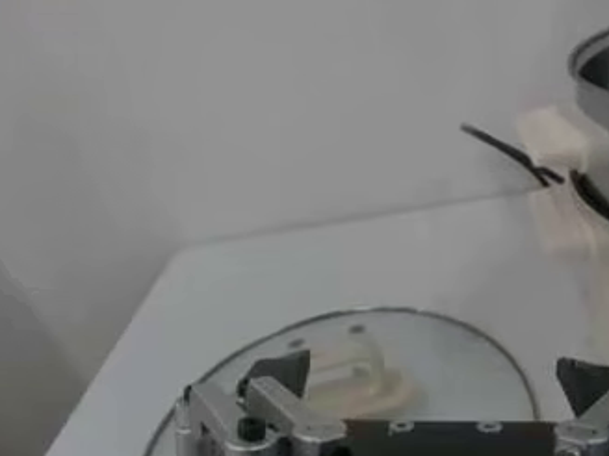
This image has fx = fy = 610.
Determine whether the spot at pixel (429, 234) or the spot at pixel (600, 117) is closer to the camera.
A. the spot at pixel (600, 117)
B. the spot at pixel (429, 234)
A.

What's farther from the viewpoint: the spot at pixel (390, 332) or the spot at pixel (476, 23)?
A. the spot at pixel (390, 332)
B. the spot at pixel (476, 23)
B.

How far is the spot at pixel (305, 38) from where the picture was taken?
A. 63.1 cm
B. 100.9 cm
A.

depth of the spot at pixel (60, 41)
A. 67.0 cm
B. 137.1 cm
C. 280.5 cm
A.

